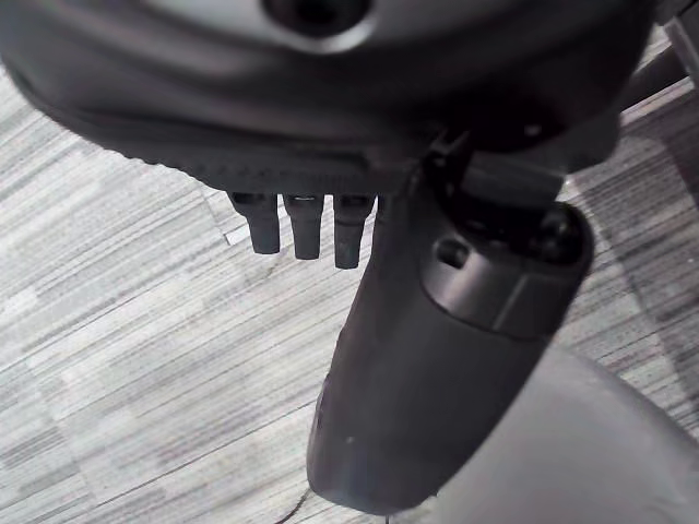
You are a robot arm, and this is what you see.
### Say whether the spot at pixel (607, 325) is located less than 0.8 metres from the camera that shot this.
Yes.

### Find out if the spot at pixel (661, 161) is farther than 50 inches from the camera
No.

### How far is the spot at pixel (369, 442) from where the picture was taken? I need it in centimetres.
7.7 centimetres.

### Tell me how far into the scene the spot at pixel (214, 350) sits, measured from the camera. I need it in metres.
0.612 metres.

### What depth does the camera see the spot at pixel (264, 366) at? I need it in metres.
0.604 metres.

